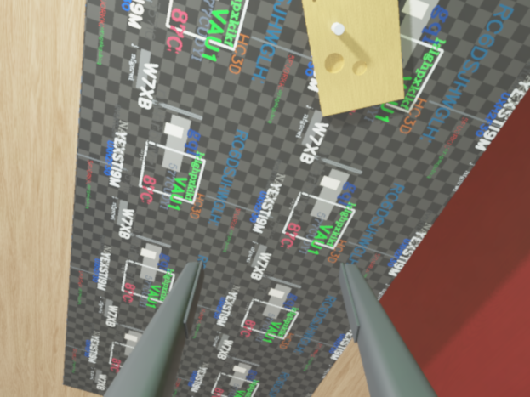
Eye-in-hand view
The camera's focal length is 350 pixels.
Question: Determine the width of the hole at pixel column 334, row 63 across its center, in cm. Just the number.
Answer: 2.2

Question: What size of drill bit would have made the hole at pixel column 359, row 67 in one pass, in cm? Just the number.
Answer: 1.6

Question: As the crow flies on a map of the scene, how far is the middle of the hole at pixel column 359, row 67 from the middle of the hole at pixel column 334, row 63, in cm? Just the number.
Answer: 2.9

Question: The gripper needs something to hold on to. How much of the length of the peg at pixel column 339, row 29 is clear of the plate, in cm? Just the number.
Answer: 2.9

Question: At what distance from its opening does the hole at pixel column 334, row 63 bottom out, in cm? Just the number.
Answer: 0.8

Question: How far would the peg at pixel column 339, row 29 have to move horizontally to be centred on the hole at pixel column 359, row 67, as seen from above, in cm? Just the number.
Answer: 5.0

